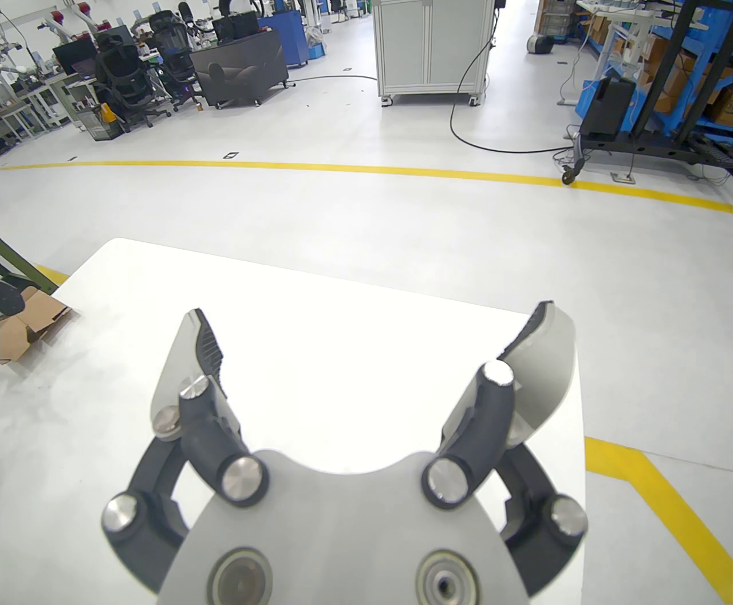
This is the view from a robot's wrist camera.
the surface at [93, 52] distance from lens:
2.48 metres.
the surface at [221, 213] distance from lens:
1.68 metres.
the surface at [543, 28] distance from lens:
3.69 metres.
